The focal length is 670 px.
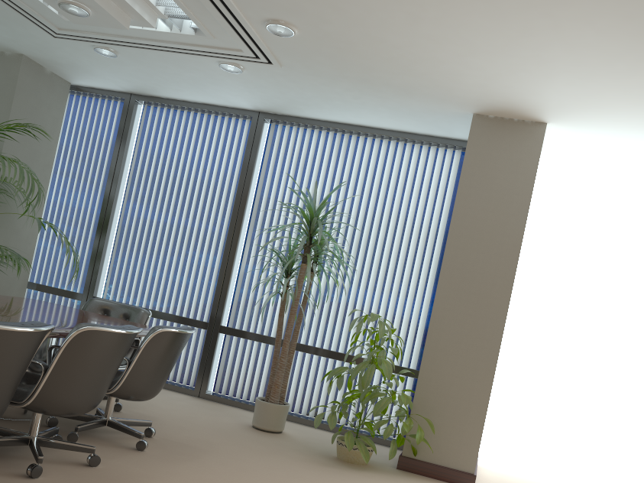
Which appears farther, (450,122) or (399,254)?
(399,254)

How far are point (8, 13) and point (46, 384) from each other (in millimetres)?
3697

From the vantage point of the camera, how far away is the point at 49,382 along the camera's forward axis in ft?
11.5

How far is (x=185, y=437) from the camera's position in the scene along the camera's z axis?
16.6ft

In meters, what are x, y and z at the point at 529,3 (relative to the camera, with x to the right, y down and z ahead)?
(1.12, -1.29, 3.77)

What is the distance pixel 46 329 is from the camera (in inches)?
121

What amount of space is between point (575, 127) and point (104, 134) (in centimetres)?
503

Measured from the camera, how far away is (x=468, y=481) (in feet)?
17.4

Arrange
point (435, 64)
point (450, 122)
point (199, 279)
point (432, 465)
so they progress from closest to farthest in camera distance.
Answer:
point (435, 64), point (432, 465), point (450, 122), point (199, 279)

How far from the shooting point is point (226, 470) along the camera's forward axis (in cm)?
438

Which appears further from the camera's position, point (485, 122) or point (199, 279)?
point (199, 279)

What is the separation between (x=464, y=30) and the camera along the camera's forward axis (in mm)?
4258

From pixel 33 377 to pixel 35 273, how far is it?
399cm

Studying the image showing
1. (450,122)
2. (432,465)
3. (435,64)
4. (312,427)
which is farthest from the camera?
(312,427)

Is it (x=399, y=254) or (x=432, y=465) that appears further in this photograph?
(x=399, y=254)

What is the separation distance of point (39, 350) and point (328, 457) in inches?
93.4

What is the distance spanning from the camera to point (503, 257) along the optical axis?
18.1 ft

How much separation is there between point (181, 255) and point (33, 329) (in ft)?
14.3

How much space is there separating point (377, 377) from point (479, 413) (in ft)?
4.55

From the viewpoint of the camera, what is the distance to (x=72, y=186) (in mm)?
7755

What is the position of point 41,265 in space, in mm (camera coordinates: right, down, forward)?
(-3201, 279, 7717)

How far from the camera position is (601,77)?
450 cm

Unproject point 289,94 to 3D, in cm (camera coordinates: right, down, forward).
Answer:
(-30, -135, 634)
